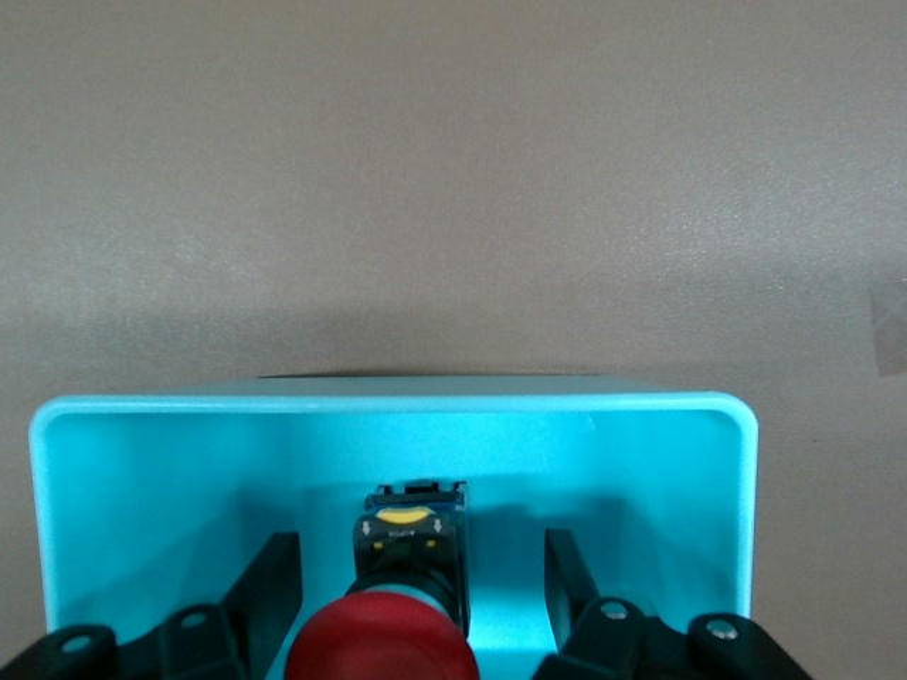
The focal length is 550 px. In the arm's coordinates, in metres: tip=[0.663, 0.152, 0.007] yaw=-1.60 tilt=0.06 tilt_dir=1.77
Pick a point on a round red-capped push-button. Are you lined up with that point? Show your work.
Round red-capped push-button: pixel (379, 641)
Spot straight below the gripper: (429, 531)
Offset right in the image ≈ 0.001 m
Offset up in the image ≈ 0.015 m (measured parallel to the ground, though from here the point appears below the landing spot)
Image right, in the arm's axes = (cos(yaw), sin(yaw)) = (cos(-1.60), sin(-1.60)) = (-0.029, -1.000)
Image up, in the arm's axes = (-sin(yaw), cos(yaw)) = (1.000, -0.029)
Move = offset right * image right + offset up * image up = 0.001 * (-0.029, -1.000) + 0.015 * (1.000, -0.029) = (0.015, -0.001) m
Target = tip + move = (0.663, 0.152) + (0.015, -0.001) = (0.678, 0.151) m
Length of the move = sqrt(0.015^2 + (-0.001)^2) = 0.015 m
Lined up (within 0.02 m)? 0.015 < 0.02, so yes
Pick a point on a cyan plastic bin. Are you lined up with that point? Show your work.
Cyan plastic bin: pixel (114, 468)
Spot straight below the gripper: (429, 531)
Offset right in the image ≈ -0.064 m
Offset up in the image ≈ 0.040 m
Image right, in the arm's axes = (cos(yaw), sin(yaw)) = (cos(-1.60), sin(-1.60)) = (-0.029, -1.000)
Image up, in the arm's axes = (-sin(yaw), cos(yaw)) = (1.000, -0.029)
Move = offset right * image right + offset up * image up = -0.064 * (-0.029, -1.000) + 0.040 * (1.000, -0.029) = (0.042, 0.063) m
Target = tip + move = (0.663, 0.152) + (0.042, 0.063) = (0.705, 0.215) m
Length of the move = sqrt(0.042^2 + 0.063^2) = 0.076 m
Lined up (within 0.02 m)? 0.076 >= 0.02, so no
